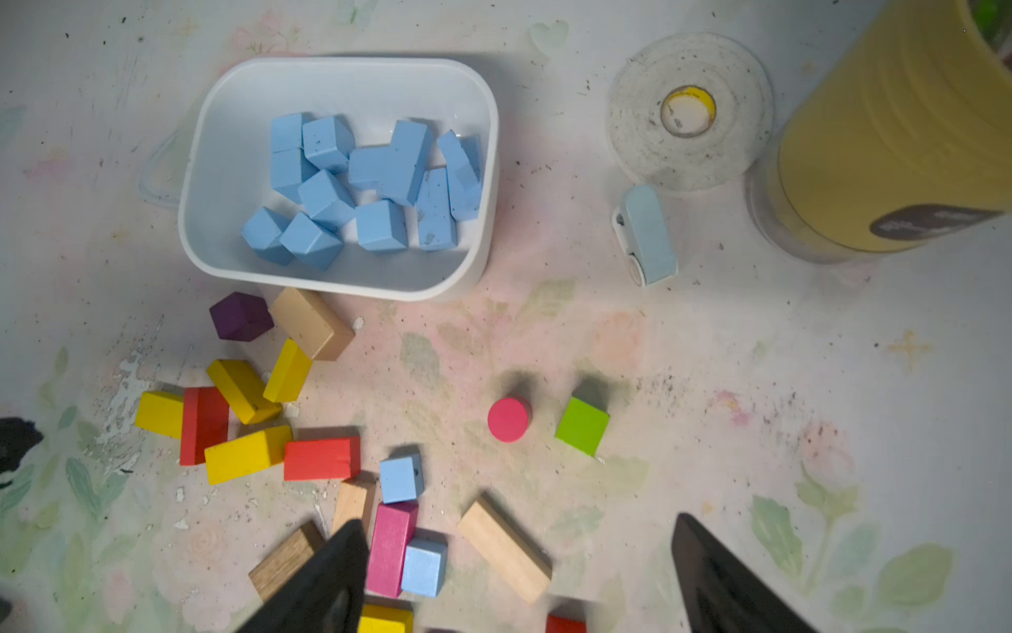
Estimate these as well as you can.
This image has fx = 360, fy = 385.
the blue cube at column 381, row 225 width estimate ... 0.039 m
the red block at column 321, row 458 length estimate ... 0.063 m
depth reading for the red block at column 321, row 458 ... 0.291 m
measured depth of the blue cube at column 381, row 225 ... 0.289 m
